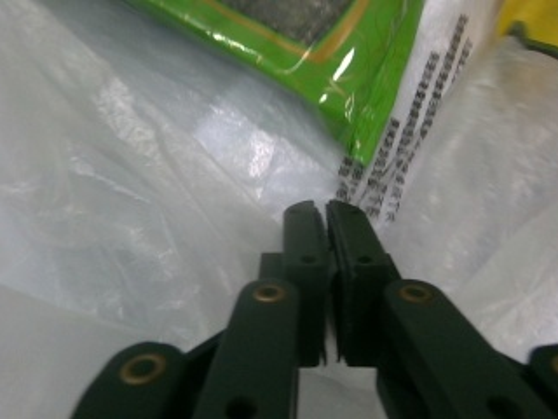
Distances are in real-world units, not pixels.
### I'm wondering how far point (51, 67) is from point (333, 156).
3.5 inches

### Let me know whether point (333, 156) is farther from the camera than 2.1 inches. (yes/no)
yes

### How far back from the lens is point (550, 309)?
4.6 inches

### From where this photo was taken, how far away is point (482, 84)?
5.4 inches

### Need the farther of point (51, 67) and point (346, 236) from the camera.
point (51, 67)

